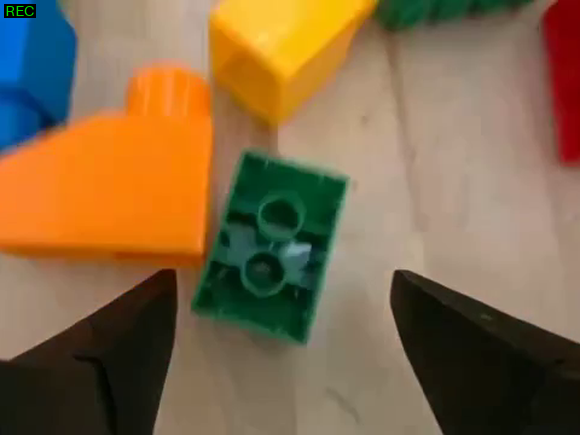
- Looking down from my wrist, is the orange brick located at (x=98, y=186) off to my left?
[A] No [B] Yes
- B
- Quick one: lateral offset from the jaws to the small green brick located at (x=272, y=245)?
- 0.5 centimetres left
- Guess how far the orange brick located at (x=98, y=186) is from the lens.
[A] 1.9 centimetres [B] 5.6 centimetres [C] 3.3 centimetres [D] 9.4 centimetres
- D
